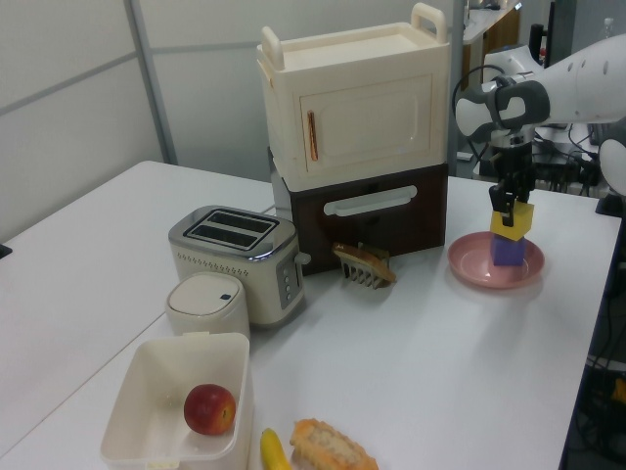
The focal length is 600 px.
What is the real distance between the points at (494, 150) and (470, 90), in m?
0.194
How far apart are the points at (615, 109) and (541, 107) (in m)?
0.119
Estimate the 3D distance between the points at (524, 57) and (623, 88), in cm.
37.3
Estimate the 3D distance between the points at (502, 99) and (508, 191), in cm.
33.0
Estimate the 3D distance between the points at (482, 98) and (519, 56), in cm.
15.2
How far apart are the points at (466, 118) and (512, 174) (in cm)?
22.3
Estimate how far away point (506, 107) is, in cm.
90.4
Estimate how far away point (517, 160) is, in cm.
114.9
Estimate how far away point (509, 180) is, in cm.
117.4
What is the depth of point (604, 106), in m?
0.742
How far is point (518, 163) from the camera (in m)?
1.152
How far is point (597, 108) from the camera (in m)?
0.758
